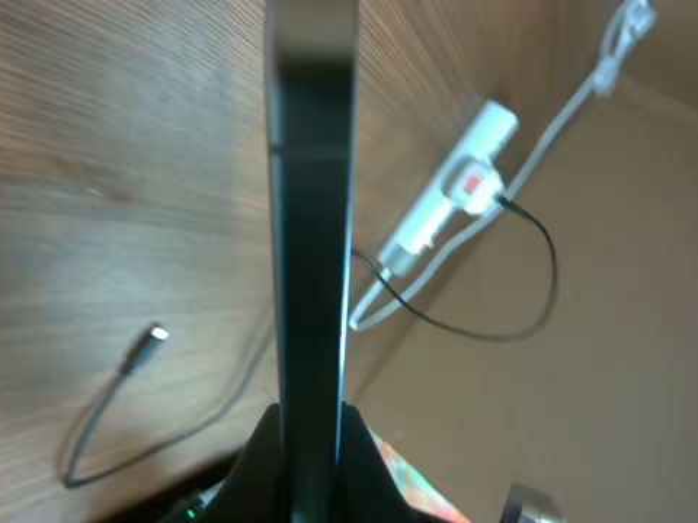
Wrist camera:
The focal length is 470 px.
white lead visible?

Yes

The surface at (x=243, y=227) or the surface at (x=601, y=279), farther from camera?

surface at (x=601, y=279)

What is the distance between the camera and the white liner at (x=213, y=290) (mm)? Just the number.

Not in frame

